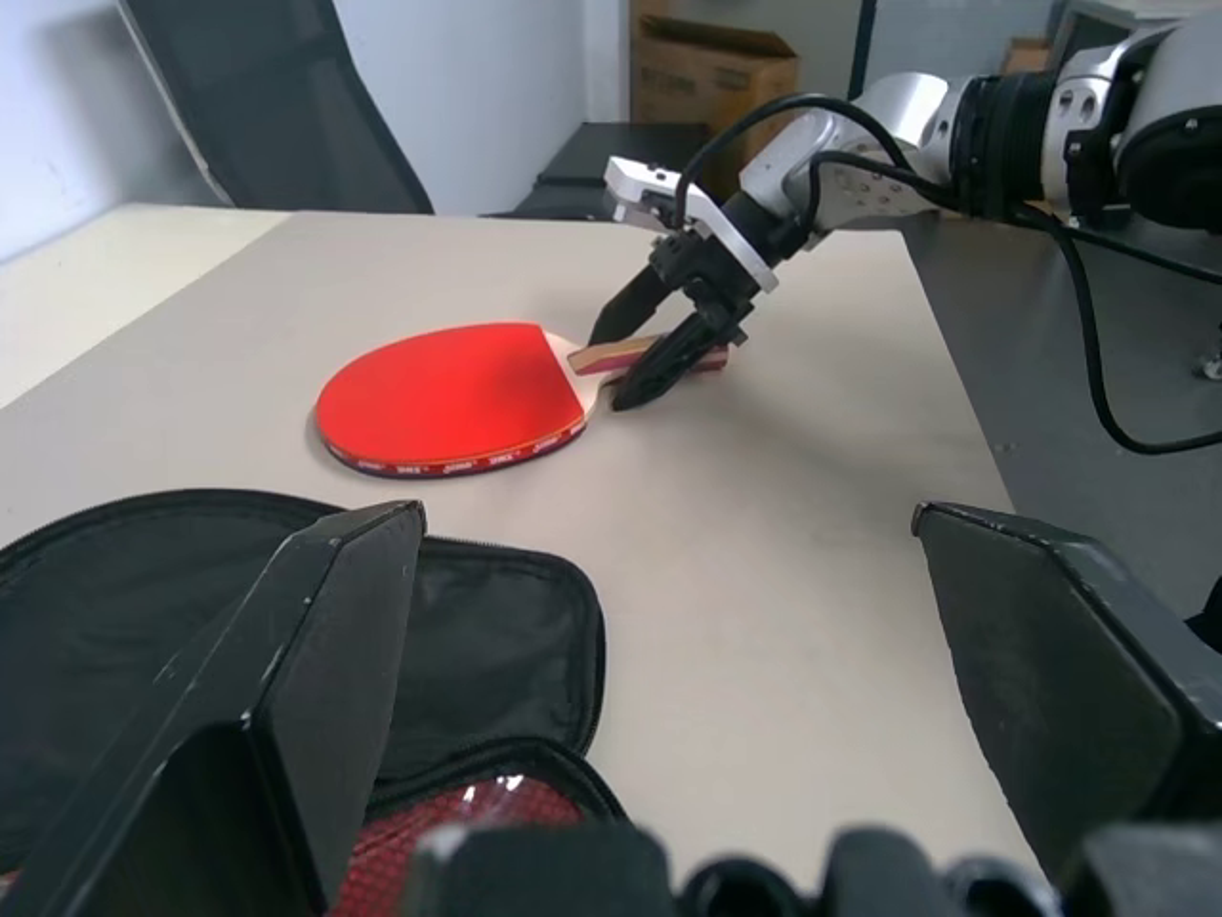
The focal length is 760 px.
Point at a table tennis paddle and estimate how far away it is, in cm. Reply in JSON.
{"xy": [468, 400], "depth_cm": 44.2}
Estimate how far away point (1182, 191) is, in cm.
28.0
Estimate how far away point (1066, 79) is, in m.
0.308
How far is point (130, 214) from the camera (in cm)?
76.6
